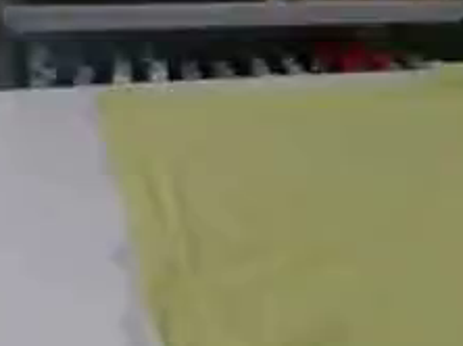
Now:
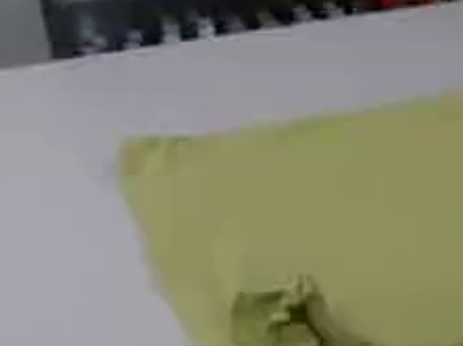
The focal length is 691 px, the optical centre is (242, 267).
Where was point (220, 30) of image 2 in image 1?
[173, 75]
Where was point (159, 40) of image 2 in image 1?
[110, 79]
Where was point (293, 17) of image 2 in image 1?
[250, 69]
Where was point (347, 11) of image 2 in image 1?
[306, 69]
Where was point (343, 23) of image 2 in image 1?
[276, 82]
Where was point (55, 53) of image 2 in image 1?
out of view
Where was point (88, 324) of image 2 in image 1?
out of view
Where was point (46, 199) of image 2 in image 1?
out of view
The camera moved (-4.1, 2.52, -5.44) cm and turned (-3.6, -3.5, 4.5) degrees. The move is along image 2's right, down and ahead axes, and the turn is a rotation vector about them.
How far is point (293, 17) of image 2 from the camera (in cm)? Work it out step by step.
In image 1: (250, 69)
Lens distortion: small
Without the rotation = (250, 69) rotated by (3.6, 3.5, -4.5) degrees = (275, 19)
Parallax in x = 275 - 293 = -18 px
Pixels from centre = 275 - 242 = 33 px
Depth = (focal length * move right - pixels from centre * move ahead) / parallax = (691 * (-4.1) - 33 * (-5.44)) / (-18) = (-2833.1 - (-179.52)) / (-18) = -2653.58 / (-18) = 147.4 cm
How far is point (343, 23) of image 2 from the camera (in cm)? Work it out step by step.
In image 1: (276, 82)
Lens distortion: small
Without the rotation = (276, 82) rotated by (3.6, 3.5, -4.5) degrees = (303, 30)
Parallax in x = 303 - 343 = -40 px
Pixels from centre = 303 - 242 = 61 px
Depth = (focal length * move right - pixels from centre * move ahead) / parallax = (691 * (-4.1) - 61 * (-5.44)) / (-40) = (-2833.1 - (-331.84)) / (-40) = -2501.26 / (-40) = 62.5 cm
